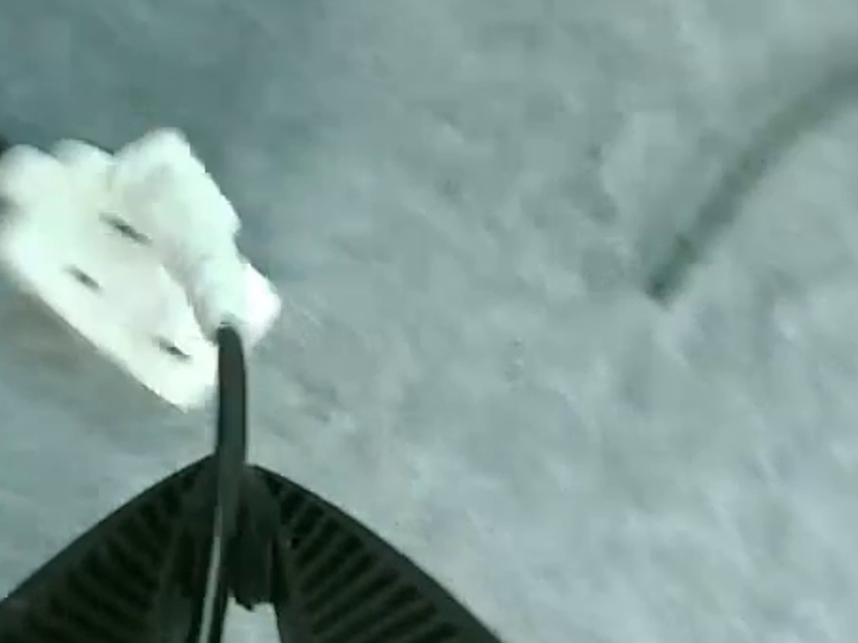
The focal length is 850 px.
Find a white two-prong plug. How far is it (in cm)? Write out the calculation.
Position in the image: (118, 238)
Opposite edges: (64, 322), (201, 167)
Size in the image = √((201 - 64)² + (322 - 167)²) = 207 px
Actual size ≈ 3.8 cm
Depth = focal length × actual size / size in the image = 850 × 3.8 / 207 = 15.6 cm
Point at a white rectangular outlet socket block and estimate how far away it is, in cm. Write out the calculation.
Position in the image: (67, 243)
Opposite edges: (49, 308), (156, 250)
Size in the image = √((156 - 49)² + (308 - 250)²) = 122 px
Actual size ≈ 2.3 cm
Depth = focal length × actual size / size in the image = 850 × 2.3 / 122 = 16.0 cm
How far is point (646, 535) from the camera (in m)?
0.189
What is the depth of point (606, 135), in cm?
17.8
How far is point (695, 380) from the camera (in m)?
0.186
